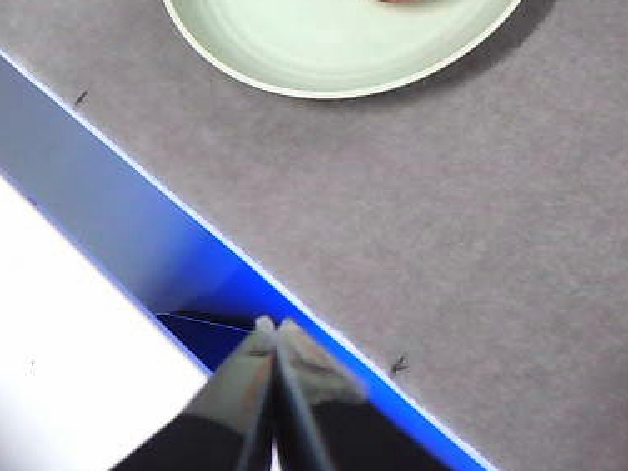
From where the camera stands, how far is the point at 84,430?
1.146ft

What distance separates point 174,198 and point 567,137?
19.0 centimetres

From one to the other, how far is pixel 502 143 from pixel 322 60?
98mm

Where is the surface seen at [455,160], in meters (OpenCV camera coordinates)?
(0.066, -0.035, 0.353)

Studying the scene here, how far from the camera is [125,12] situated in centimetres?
41.0

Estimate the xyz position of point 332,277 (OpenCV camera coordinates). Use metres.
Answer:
(0.008, 0.019, 0.349)

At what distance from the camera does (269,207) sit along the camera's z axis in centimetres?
36.4

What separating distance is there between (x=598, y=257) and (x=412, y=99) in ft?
0.37

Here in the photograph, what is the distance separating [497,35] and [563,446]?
18.9 cm

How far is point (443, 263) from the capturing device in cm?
34.1

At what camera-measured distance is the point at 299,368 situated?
0.368ft

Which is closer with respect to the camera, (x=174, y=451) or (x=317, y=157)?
(x=174, y=451)

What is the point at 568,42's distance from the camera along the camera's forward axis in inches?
14.05

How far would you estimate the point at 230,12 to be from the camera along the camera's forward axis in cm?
39.7

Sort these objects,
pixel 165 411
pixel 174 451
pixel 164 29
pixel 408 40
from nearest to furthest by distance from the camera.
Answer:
pixel 174 451
pixel 165 411
pixel 408 40
pixel 164 29

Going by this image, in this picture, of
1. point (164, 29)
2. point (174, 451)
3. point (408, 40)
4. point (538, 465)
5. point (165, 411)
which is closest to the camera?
point (174, 451)

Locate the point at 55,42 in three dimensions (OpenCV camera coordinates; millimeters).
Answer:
(-145, -109, 413)

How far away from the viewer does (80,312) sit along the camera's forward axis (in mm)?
365

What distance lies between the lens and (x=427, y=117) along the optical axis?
36.1 cm

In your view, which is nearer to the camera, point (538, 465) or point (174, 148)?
point (538, 465)

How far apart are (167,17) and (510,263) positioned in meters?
0.22

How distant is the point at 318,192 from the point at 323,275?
41mm

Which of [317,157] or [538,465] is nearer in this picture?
[538,465]
